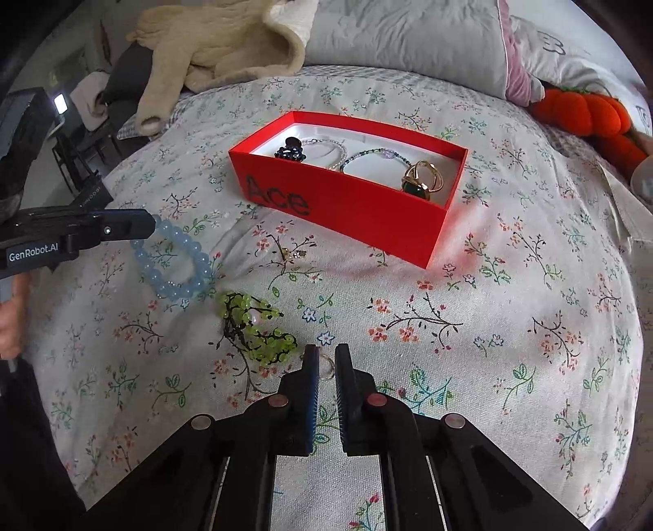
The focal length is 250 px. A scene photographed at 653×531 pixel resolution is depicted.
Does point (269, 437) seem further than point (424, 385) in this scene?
No

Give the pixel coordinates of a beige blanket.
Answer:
(220, 45)

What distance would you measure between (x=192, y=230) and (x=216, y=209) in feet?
0.111

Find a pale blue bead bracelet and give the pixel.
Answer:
(176, 262)

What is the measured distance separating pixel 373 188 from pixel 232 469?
0.478 feet

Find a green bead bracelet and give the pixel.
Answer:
(253, 327)

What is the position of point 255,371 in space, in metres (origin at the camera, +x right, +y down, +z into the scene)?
(-0.042, 0.049, 0.138)

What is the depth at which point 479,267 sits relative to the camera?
0.518ft

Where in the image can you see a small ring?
[327, 368]

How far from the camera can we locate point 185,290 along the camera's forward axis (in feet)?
0.596

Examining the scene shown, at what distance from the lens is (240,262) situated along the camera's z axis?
0.186 m

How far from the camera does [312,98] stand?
364 millimetres

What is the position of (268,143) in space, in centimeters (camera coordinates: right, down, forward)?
(-5.6, -13.5, 20.4)

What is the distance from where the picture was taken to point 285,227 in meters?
0.196

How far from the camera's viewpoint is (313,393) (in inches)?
3.52

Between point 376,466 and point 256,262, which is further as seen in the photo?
point 256,262

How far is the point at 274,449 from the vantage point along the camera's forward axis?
62mm

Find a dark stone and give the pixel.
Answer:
[415,190]

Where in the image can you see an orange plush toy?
[584, 110]

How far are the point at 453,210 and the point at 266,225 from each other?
16.2 cm

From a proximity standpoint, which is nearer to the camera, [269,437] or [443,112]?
[269,437]

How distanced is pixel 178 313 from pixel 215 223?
9.4cm

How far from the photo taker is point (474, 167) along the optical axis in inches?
9.75
